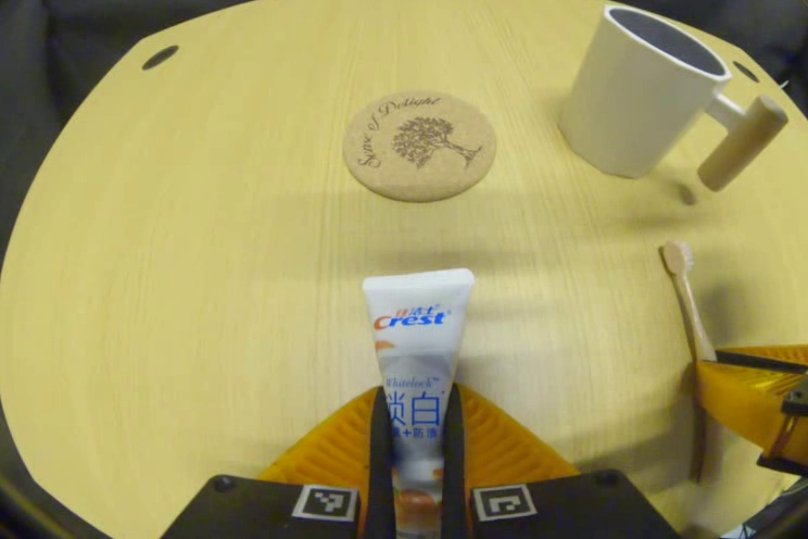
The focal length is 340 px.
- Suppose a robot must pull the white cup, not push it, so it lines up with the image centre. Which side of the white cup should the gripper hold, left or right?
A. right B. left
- B. left
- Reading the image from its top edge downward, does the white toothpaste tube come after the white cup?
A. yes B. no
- A. yes
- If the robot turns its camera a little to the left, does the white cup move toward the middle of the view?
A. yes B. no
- B. no
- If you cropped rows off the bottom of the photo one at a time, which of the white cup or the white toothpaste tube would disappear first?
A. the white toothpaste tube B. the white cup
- A. the white toothpaste tube
